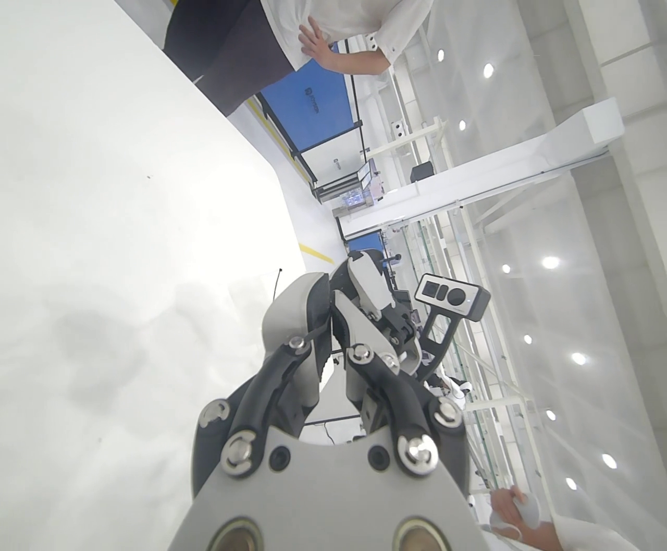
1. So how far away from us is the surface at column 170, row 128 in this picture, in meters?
The camera is 0.308m from the surface at column 170, row 128.
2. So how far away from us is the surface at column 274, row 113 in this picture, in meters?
The camera is 2.211m from the surface at column 274, row 113.
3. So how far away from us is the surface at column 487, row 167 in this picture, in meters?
The camera is 2.552m from the surface at column 487, row 167.
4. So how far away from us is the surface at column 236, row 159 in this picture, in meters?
The camera is 0.469m from the surface at column 236, row 159.
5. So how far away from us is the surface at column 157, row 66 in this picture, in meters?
The camera is 0.307m from the surface at column 157, row 66.
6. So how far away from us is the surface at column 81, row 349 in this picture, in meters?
The camera is 0.160m from the surface at column 81, row 349.
